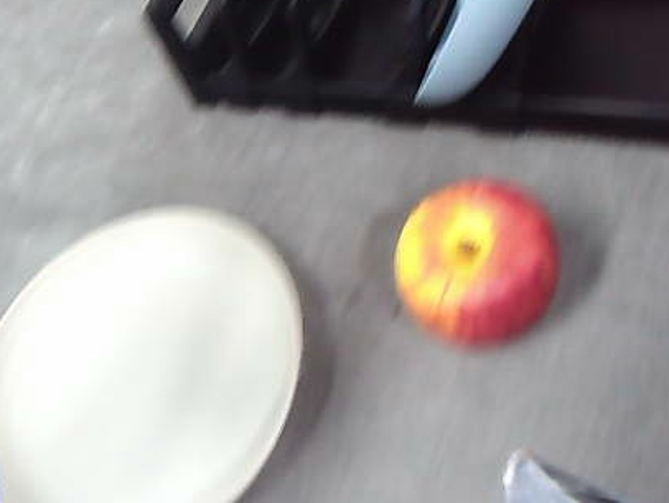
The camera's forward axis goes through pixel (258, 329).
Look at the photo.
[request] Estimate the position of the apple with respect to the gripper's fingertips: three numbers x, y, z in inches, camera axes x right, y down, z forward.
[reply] (3.7, -2.2, 7.3)
